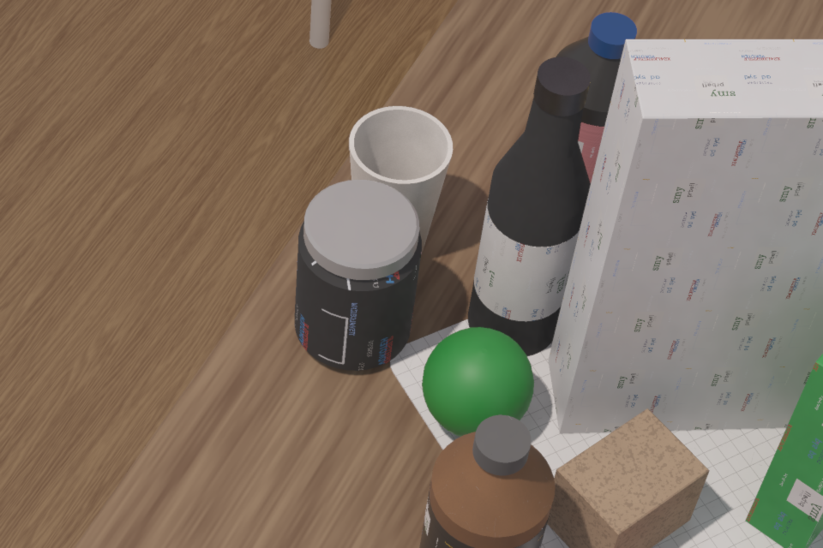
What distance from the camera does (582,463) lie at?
106.4 cm

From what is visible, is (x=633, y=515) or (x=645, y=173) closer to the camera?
(x=645, y=173)

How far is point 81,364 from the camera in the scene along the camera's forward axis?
2272 mm

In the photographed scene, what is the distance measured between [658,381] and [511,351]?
3.63 inches

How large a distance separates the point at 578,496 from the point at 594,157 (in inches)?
10.58

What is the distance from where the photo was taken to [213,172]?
2.483m

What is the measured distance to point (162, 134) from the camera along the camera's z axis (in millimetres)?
2519

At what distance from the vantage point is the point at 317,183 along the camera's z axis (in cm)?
248.6

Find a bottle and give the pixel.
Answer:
(489, 490)

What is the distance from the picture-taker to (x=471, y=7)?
1.380 metres

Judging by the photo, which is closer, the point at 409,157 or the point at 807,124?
the point at 807,124

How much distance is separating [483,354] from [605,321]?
0.273ft

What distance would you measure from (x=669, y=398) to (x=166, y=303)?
1.306m

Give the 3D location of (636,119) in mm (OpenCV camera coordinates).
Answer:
(115, -79, 930)

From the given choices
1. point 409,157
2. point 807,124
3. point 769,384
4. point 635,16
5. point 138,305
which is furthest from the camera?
point 138,305

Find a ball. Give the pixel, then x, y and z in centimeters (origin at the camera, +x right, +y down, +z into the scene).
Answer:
(477,379), at (3.9, 6.3, 108.9)

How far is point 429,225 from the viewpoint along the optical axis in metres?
1.203

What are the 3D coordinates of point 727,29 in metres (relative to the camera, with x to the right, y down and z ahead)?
(0.241, -0.187, 1.388)

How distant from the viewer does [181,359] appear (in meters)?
2.289
